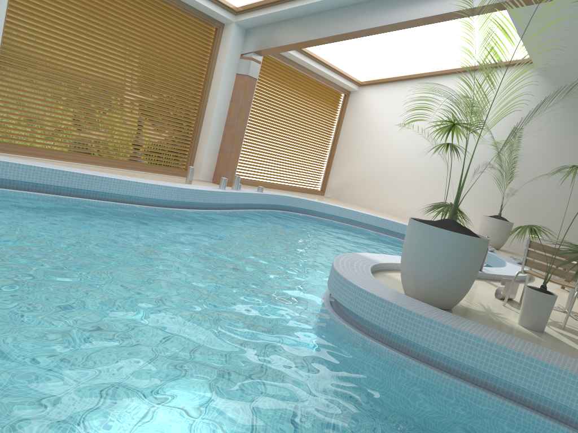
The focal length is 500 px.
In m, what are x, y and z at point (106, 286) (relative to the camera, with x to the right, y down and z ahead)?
(-1.25, 0.48, 3.44)

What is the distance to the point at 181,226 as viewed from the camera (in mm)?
6182

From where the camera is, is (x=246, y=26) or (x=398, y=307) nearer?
(x=398, y=307)

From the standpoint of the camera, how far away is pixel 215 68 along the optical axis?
377 inches

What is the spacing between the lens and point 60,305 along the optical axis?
2937mm

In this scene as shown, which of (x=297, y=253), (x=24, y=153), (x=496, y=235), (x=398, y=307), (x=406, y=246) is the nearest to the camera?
(x=398, y=307)

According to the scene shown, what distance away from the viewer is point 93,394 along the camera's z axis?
6.95ft

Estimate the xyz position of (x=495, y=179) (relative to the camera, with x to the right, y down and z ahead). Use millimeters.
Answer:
(4415, -789, 10683)

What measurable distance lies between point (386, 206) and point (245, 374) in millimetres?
11035

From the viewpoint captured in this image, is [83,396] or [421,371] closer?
[83,396]

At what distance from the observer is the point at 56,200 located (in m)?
5.85

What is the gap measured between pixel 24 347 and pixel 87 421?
67cm

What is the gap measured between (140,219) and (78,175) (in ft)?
3.35

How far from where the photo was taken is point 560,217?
1102 cm

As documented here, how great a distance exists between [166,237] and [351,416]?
344 cm

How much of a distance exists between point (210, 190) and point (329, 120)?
22.6 ft

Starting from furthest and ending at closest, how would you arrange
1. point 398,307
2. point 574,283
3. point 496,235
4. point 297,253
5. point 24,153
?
1. point 496,235
2. point 24,153
3. point 297,253
4. point 574,283
5. point 398,307

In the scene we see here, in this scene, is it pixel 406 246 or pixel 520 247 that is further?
pixel 520 247

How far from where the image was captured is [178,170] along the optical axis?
31.3ft

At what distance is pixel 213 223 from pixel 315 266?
185 centimetres

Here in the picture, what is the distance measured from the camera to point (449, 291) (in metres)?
3.93

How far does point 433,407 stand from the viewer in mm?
2800

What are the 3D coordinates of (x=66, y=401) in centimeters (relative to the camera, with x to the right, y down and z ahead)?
(-90, 75, 202)
